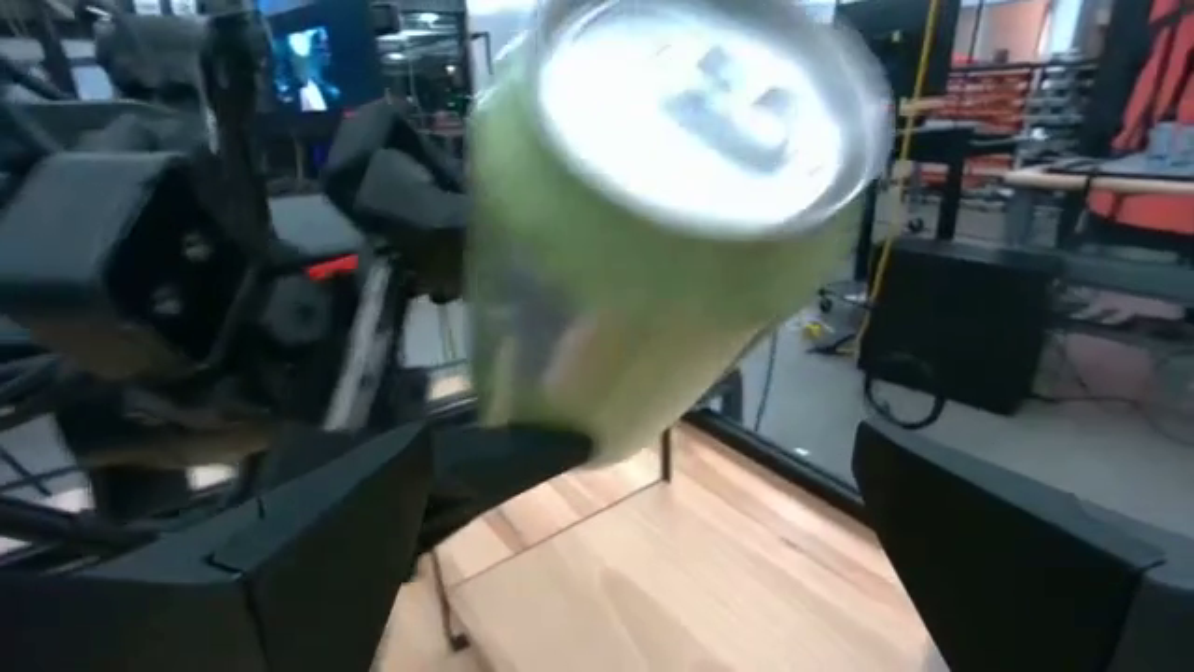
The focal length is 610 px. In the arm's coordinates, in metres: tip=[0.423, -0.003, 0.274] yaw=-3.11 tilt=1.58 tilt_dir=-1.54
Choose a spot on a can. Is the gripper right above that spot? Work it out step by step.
Can: pixel (681, 140)
Going straight down, the gripper lands at: (651, 443)
Error right in the picture ≈ 0.007 m
Error up in the picture ≈ 0.008 m
Picture right, in the arm's axes = (cos(yaw), sin(yaw)) = (cos(-3.11), sin(-3.11)) = (-1.000, -0.032)
Picture up, in the arm's axes = (-sin(yaw), cos(yaw)) = (0.032, -1.000)
Move = error right × picture right + error up × picture up = 0.007 × (-1.000, -0.032) + 0.008 × (0.032, -1.000) = (-0.007, -0.008) m
Goal = tip + move = (0.423, -0.003) + (-0.007, -0.008) = (0.416, -0.011) m
Distance to move = √((-0.007)² + (-0.008)²) = 0.011 m
Lined up (within 0.02 m)? 0.011 < 0.02, so yes
